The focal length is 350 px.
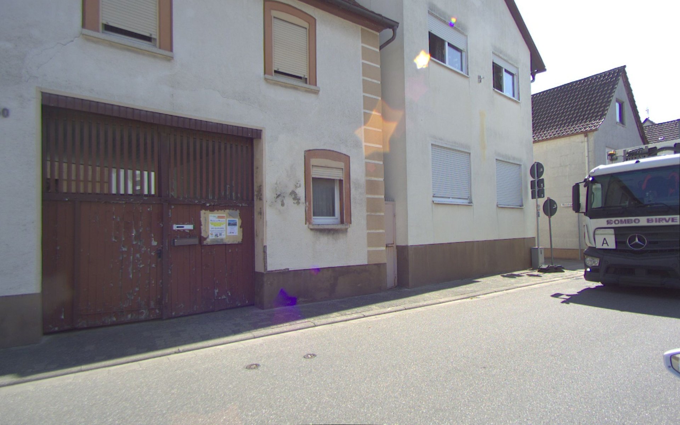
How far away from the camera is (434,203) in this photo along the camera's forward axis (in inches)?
366

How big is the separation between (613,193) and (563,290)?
3765 millimetres

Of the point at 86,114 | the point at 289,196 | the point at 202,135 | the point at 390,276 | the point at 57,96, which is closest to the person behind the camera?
the point at 57,96

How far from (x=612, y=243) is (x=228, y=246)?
875 centimetres

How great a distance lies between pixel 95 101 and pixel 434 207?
296 inches

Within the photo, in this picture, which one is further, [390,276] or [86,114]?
[390,276]

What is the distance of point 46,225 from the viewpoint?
5.02 meters

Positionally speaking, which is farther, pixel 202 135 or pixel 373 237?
pixel 373 237

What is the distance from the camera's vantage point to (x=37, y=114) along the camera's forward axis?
4.98 m

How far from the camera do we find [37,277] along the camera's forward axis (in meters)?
4.90

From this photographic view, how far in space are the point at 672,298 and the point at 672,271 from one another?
2.34 ft

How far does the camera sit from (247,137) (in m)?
6.71

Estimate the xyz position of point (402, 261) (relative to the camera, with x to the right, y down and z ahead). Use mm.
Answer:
(1471, 1087, 8569)

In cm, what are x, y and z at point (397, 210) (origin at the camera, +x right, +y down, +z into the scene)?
(136, -11, 864)

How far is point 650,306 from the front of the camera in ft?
20.5

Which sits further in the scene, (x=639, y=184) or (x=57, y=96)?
(x=639, y=184)

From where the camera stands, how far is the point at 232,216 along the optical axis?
655cm

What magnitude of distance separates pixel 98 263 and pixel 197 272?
1.45 meters

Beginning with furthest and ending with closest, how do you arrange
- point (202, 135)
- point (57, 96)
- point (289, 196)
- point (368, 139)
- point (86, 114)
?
point (368, 139), point (289, 196), point (202, 135), point (86, 114), point (57, 96)

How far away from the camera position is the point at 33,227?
4676mm

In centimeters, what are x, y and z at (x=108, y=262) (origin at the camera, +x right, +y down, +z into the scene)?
(-365, 72, 543)

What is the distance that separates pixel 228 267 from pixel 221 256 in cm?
25

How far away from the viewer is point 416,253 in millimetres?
8802
